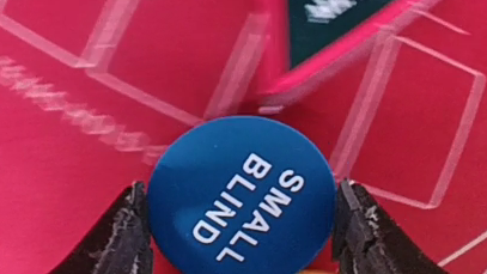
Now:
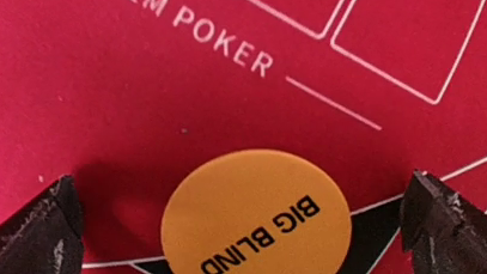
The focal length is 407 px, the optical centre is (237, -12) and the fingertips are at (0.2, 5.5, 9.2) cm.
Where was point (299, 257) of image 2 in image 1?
out of view
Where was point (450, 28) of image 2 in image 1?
[441, 143]
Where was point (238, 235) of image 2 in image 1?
out of view
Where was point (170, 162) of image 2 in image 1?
out of view
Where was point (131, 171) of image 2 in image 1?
out of view
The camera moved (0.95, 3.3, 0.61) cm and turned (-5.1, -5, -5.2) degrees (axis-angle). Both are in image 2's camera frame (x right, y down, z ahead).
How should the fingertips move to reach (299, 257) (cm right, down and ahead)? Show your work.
Match in image 1: out of view, so can't triangulate
Depth ≈ 8.8 cm
Right of the camera ≈ 1.6 cm
Down from the camera ≈ 6.9 cm
Offset = (right, down, depth) − fingertips = (1.6, 6.9, 8.8) − (0.2, 5.5, 9.2) = (1.4, 1.4, -0.4) cm
Between the fingers? maybe
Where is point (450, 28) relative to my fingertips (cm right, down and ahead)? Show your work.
Match in image 1: (441, 143)
Lens distortion: too large to triangulate
Depth ≈ 9.9 cm
Right of the camera ≈ 5.7 cm
Down from the camera ≈ 1.1 cm
Offset = (right, down, depth) − fingertips = (5.7, 1.1, 9.9) − (0.2, 5.5, 9.2) = (5.5, -4.4, 0.7) cm
Between the fingers? no
